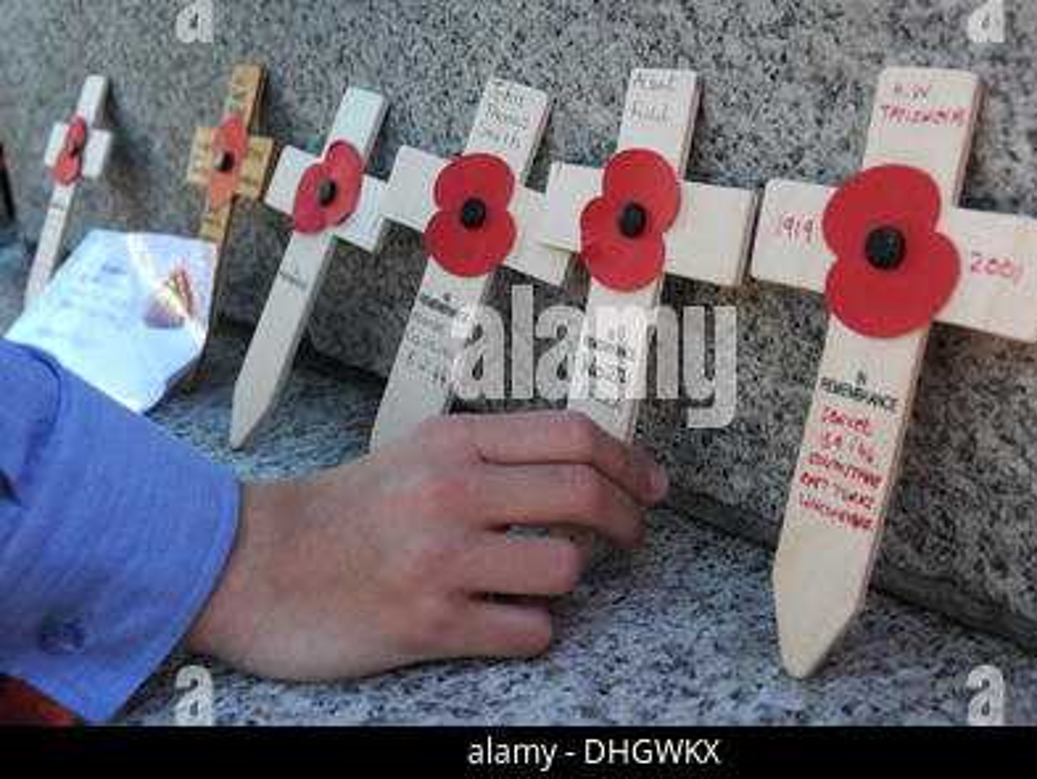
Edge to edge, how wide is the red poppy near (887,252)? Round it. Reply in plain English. About 0.05 m, judging by the image.
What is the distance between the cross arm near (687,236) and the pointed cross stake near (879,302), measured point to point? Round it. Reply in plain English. They're about 0.08 m apart.
